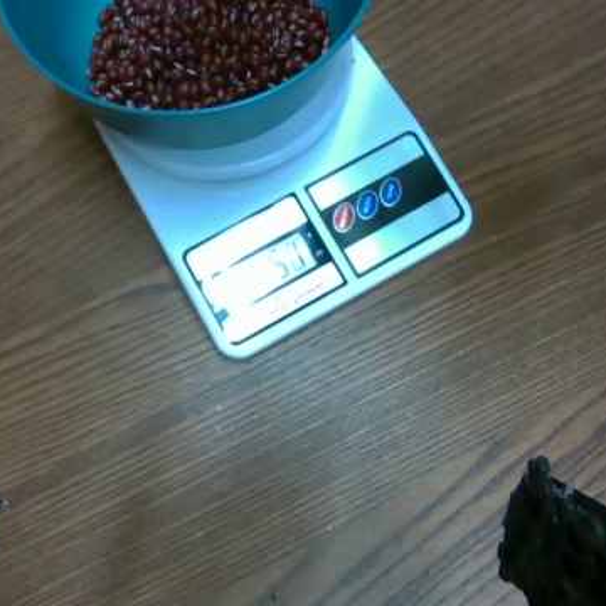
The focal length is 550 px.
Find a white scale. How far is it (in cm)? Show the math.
Pixel: (293, 216)
Edges: (163, 246), (410, 112)
Apparent size = √((410 - 163)² + (246 - 112)²) = 281 px
Physical size ≈ 15.1 cm
Distance from the camera = focal length · physical size / apparent size = 550 · 15.1 / 281 = 29.6 cm
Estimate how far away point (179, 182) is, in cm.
28.9
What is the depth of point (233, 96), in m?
0.26
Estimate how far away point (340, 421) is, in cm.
27.8
